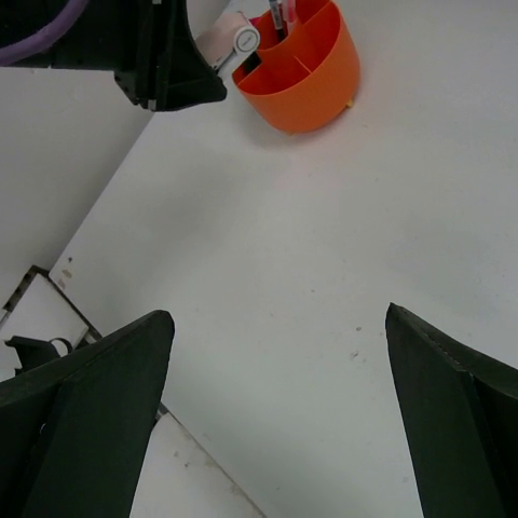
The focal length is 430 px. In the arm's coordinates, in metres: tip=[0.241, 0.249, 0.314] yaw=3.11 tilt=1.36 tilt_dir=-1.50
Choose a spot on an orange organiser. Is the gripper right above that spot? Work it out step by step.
Orange organiser: at (304, 81)
Where the gripper would land: (434, 409)
Offset right in the picture ~ -0.067 m
Offset up in the picture ~ 0.336 m
Picture right, in the arm's axes = (cos(yaw), sin(yaw)) = (cos(3.11), sin(3.11)) = (-1.000, 0.032)
Picture up, in the arm's axes = (-sin(yaw), cos(yaw)) = (-0.032, -1.000)
Move = offset right * picture right + offset up * picture up = -0.067 * (-1.000, 0.032) + 0.336 * (-0.032, -1.000) = (0.056, -0.338) m
New position = tip + move = (0.241, 0.249) + (0.056, -0.338) = (0.297, -0.089) m
Distance to move = sqrt(0.056**2 + (-0.338)**2) = 0.343 m
Lined up (within 0.02 m)? 0.343 >= 0.02, so no
